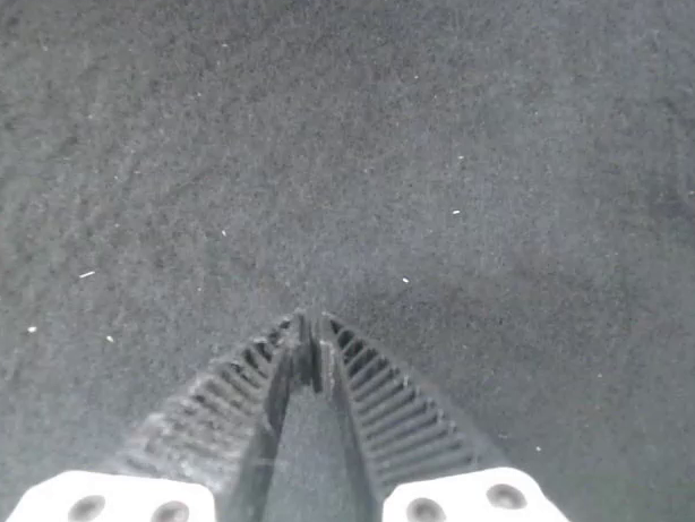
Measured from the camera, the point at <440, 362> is 13.9 cm away.
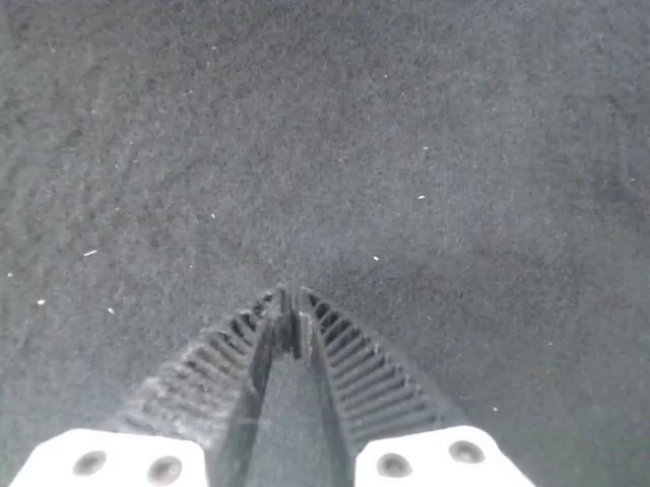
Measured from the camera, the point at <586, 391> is 13.8 cm away.
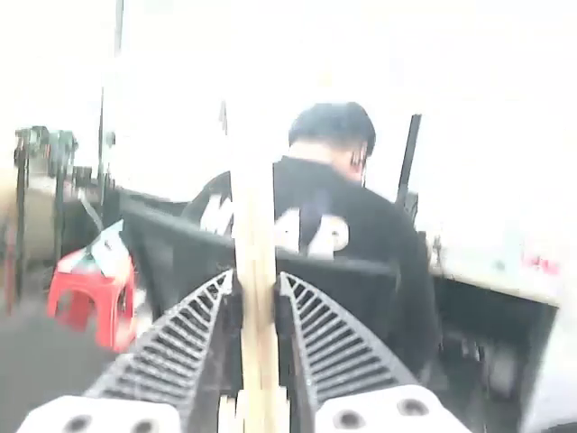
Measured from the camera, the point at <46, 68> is 191.0 cm away.
